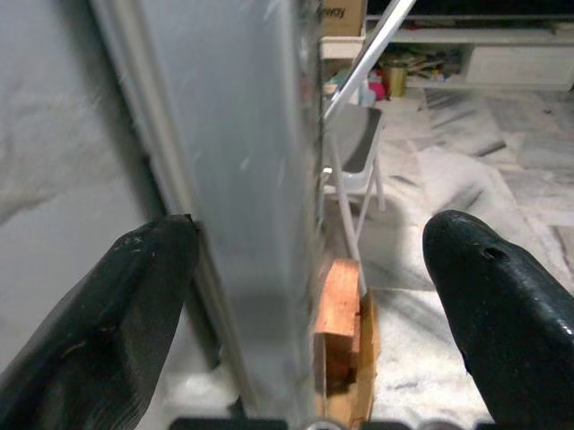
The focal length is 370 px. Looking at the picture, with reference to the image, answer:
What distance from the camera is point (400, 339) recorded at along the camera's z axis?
35.68 inches

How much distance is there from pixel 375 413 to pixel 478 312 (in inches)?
33.13

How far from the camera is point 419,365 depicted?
857mm

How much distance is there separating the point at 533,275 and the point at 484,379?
0.025 meters

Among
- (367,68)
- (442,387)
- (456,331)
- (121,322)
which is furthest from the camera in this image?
(442,387)

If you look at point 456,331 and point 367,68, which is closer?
point 456,331

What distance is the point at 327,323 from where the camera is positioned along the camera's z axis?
746 mm

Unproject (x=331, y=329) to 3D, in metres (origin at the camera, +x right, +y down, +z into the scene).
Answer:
(0.082, 0.230, 0.737)

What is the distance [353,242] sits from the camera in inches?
34.38

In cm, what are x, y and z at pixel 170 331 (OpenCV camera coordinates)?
(-2.7, 2.7, 8.3)

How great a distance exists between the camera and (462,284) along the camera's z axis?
0.082 metres

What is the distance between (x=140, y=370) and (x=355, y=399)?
0.824 metres

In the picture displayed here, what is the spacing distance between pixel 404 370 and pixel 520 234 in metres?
0.624

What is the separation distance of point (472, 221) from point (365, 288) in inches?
35.46

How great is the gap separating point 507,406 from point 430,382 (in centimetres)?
87.5

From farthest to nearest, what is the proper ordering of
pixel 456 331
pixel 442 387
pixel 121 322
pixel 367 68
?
pixel 442 387
pixel 367 68
pixel 456 331
pixel 121 322

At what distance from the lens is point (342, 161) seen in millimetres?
831

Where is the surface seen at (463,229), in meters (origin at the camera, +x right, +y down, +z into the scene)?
(0.041, 0.004, 0.088)

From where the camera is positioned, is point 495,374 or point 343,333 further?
point 343,333

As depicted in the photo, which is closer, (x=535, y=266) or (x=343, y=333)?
(x=535, y=266)

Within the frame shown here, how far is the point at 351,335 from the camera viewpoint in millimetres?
726

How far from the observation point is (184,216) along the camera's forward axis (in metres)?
0.102

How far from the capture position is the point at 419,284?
1.019m
